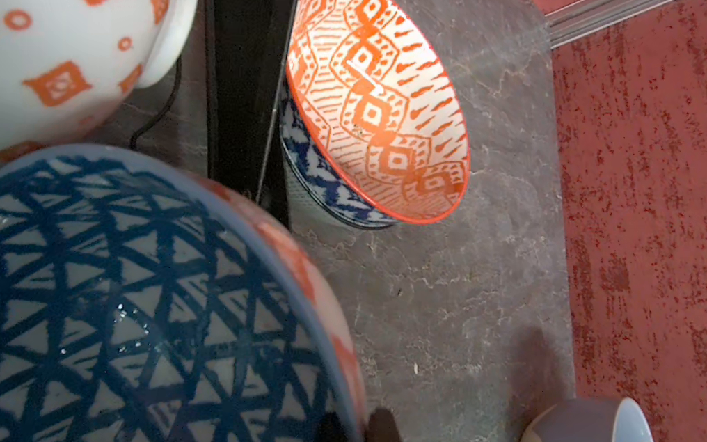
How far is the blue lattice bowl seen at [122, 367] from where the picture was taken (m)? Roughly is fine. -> Depth: 0.15 m.
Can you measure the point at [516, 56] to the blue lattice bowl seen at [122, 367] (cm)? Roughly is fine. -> I'd say 50 cm.
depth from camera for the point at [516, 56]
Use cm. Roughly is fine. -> It's about 52 cm away.
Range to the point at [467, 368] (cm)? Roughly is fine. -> 36 cm or so.
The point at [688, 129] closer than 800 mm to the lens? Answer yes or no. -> Yes.
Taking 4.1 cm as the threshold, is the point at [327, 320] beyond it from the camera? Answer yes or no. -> Yes.
